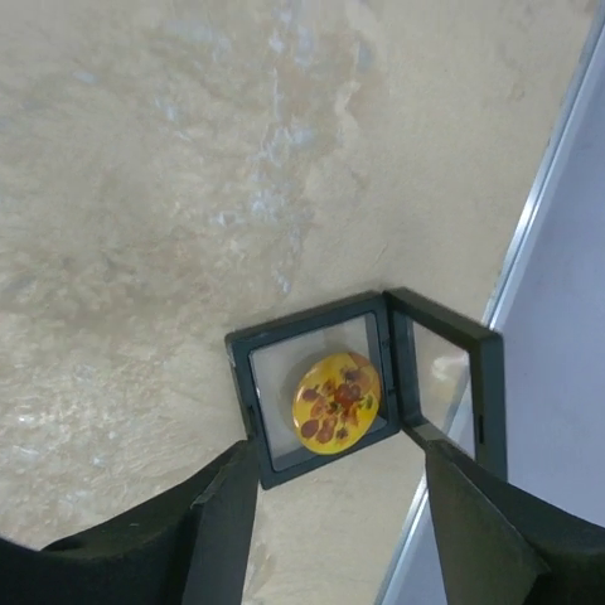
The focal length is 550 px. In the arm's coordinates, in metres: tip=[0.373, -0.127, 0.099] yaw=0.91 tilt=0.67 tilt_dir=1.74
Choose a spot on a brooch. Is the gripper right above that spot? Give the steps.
Brooch: at (338, 401)
Where the gripper would land: (245, 357)
Gap right in the picture ≈ 0.036 m
Gap up in the picture ≈ -0.023 m
Picture right, in the arm's axes = (cos(yaw), sin(yaw)) = (cos(0.91), sin(0.91)) = (0.614, 0.790)
Picture up, in the arm's axes = (-sin(yaw), cos(yaw)) = (-0.790, 0.614)
Move = gap right · picture right + gap up · picture up = 0.036 · (0.614, 0.790) + (-0.023) · (-0.790, 0.614) = (0.040, 0.014) m
Goal = tip + move = (0.373, -0.127) + (0.040, 0.014) = (0.413, -0.113) m
Distance to move = √(0.040² + 0.014²) = 0.042 m
Lined up (within 0.02 m)? 0.042 ≥ 0.02, so no
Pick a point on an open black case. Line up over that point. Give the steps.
Open black case: at (305, 318)
Where the gripper would land: (245, 357)
Gap right in the picture ≈ 0.026 m
Gap up in the picture ≈ 0.012 m
Picture right, in the arm's axes = (cos(yaw), sin(yaw)) = (cos(0.91), sin(0.91)) = (0.614, 0.790)
Picture up, in the arm's axes = (-sin(yaw), cos(yaw)) = (-0.790, 0.614)
Move = gap right · picture right + gap up · picture up = 0.026 · (0.614, 0.790) + 0.012 · (-0.790, 0.614) = (0.006, 0.028) m
Goal = tip + move = (0.373, -0.127) + (0.006, 0.028) = (0.379, -0.099) m
Distance to move = √(0.006² + 0.028²) = 0.029 m
Lined up already (within 0.02 m)? 0.029 ≥ 0.02, so no
